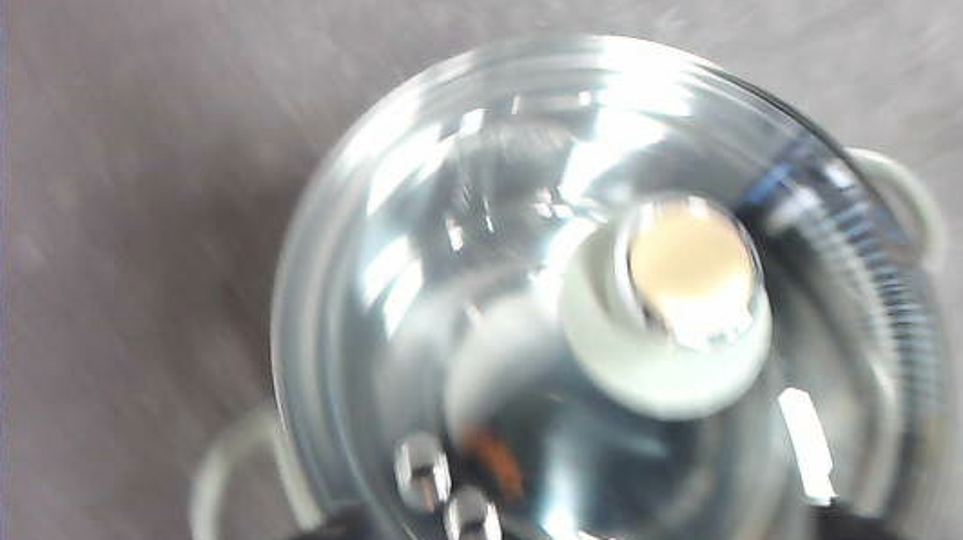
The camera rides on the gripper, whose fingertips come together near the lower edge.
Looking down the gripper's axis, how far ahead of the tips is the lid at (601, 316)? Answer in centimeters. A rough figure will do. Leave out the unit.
12

